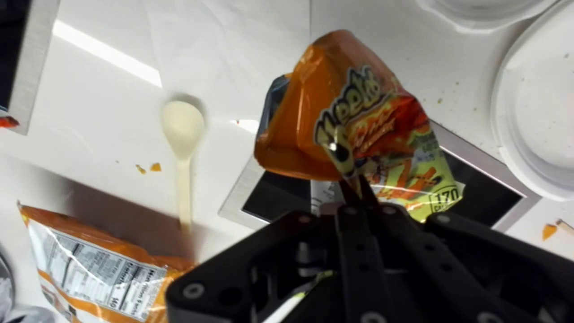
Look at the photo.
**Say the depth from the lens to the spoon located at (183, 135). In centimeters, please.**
Approximately 29.0 centimeters.

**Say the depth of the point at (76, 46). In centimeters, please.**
It's roughly 25.7 centimeters from the lens.

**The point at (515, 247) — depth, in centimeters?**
It's roughly 10.4 centimeters from the lens.

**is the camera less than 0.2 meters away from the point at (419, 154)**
yes

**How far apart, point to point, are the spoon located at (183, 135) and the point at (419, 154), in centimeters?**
~20.8 centimeters

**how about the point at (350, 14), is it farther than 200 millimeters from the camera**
yes

